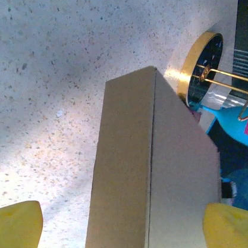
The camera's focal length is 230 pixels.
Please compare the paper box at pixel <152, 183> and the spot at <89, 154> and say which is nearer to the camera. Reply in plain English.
Comparing how far the paper box at pixel <152, 183> and the spot at <89, 154> are from the camera, the nearer is the paper box at pixel <152, 183>.
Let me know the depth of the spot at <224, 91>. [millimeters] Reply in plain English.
Along the camera's viewing axis, the spot at <224, 91> is 772 mm out.
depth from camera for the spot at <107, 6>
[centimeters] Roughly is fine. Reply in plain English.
The spot at <107, 6> is at a depth of 23 cm.
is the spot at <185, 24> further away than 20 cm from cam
yes
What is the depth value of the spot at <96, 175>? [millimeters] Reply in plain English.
The distance between the lens and the spot at <96, 175> is 146 mm.
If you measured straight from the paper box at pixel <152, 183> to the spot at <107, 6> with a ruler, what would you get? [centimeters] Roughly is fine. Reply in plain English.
The direct distance between the paper box at pixel <152, 183> and the spot at <107, 6> works out to 18 cm.
